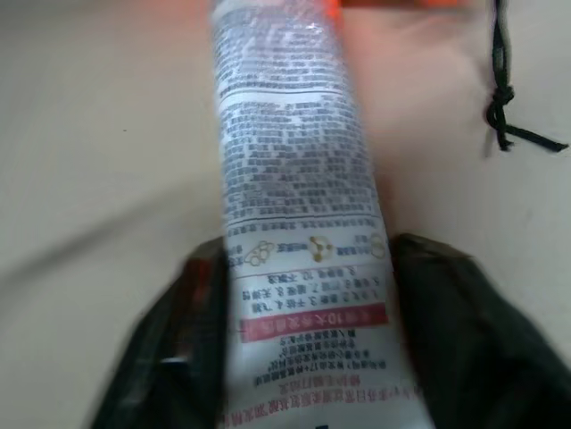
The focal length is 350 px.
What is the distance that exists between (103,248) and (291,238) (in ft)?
0.185

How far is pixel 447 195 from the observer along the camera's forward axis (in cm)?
10.4

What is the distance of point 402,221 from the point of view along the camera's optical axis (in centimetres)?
9.8

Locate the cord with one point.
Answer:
[502,97]

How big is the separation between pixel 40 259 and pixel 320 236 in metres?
0.080

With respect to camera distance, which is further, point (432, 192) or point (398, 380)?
point (432, 192)

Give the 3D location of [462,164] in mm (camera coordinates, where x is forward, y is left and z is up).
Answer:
(110, -58, 16)

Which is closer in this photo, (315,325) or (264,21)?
(315,325)

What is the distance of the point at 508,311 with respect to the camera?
0.064 meters

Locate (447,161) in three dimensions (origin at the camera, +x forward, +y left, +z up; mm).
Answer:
(110, -53, 17)

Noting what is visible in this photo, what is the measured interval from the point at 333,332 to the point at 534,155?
92 millimetres

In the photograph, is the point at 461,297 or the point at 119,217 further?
the point at 119,217

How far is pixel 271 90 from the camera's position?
100 millimetres

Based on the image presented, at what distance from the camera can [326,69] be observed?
0.354ft

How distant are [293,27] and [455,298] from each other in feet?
0.302

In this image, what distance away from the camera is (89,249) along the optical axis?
0.330 ft

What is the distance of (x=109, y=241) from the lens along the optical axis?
101 mm

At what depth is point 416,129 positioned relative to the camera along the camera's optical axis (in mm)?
114
